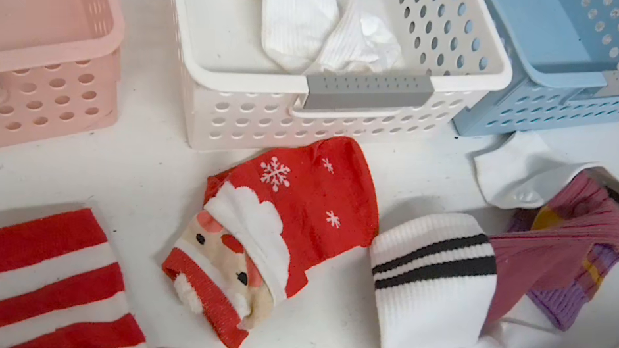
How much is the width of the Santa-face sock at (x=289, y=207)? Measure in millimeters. 75 millimetres
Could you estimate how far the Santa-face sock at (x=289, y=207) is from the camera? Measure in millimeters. 292 millimetres
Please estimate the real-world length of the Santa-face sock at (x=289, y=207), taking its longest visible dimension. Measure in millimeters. 156 millimetres
